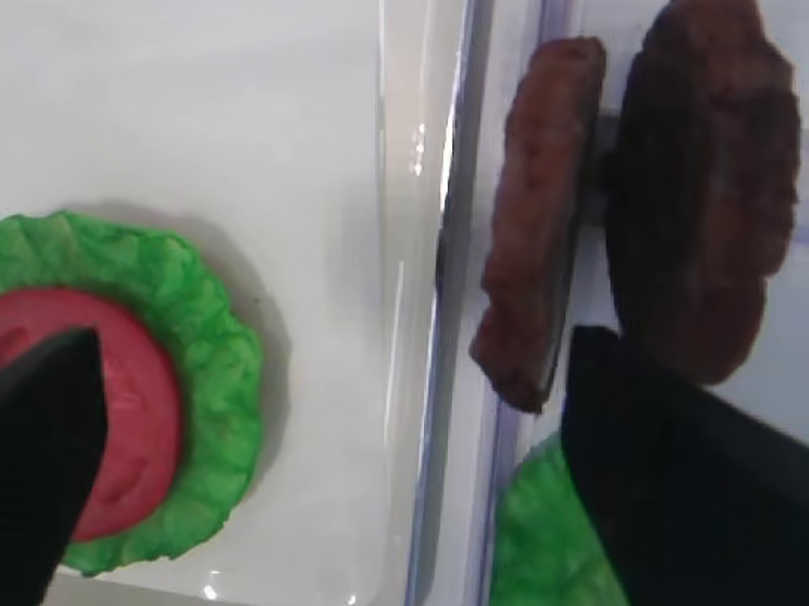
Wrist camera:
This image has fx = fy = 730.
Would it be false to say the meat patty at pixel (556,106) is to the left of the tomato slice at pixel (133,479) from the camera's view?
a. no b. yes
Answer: b
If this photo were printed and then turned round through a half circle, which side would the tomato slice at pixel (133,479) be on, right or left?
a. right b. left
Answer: a
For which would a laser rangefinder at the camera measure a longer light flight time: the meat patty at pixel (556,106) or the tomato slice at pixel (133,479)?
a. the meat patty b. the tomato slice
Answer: b
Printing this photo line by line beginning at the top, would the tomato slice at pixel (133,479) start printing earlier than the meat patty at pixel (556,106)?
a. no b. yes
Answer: a
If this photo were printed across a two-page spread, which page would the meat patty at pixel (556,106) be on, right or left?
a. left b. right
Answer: b
